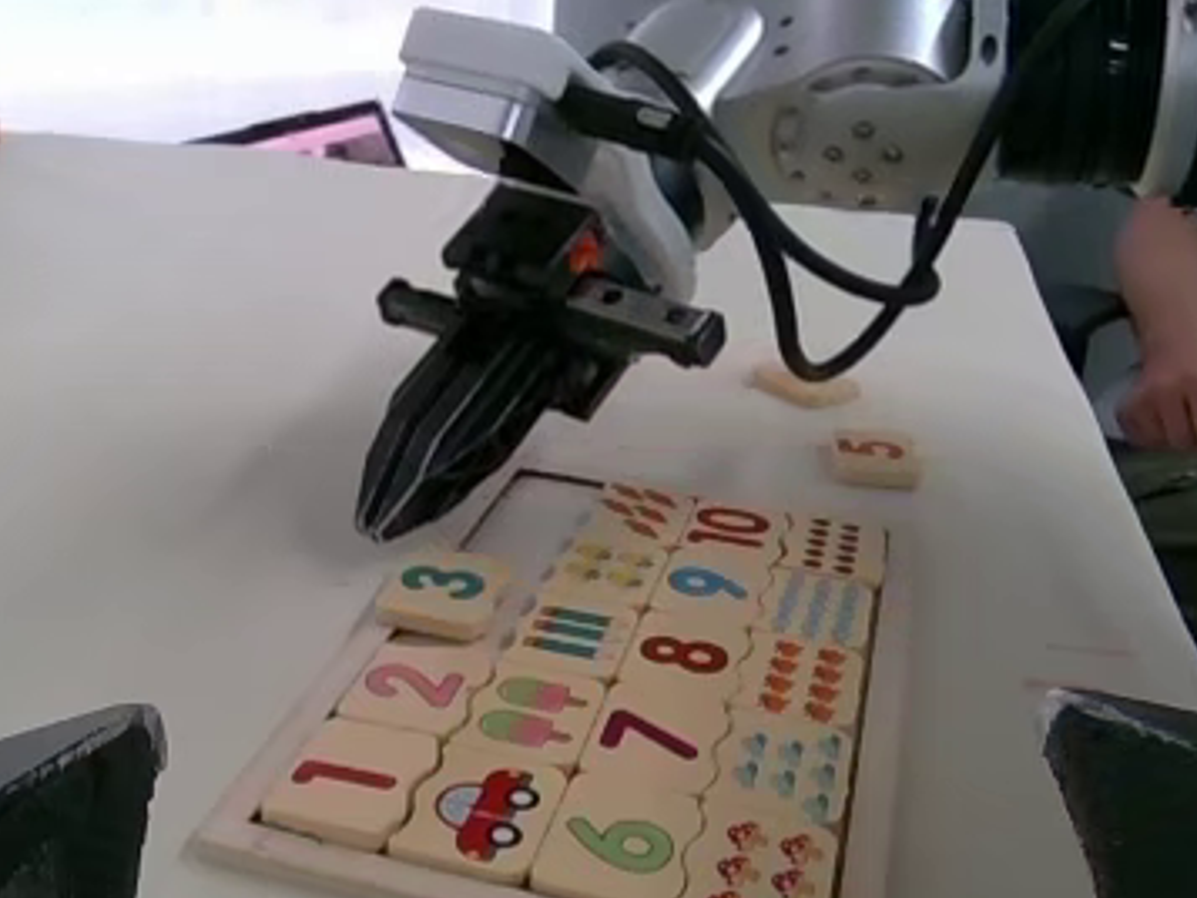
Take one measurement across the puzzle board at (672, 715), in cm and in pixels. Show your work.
Actual span ≈ 13.1 cm
Edge pixels: (356, 633), (898, 774)
Span in the image = √((898 - 356)² + (774 - 633)²) = 560 px
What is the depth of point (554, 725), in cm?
29.3
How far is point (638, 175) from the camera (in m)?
0.354
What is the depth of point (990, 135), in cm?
36.9
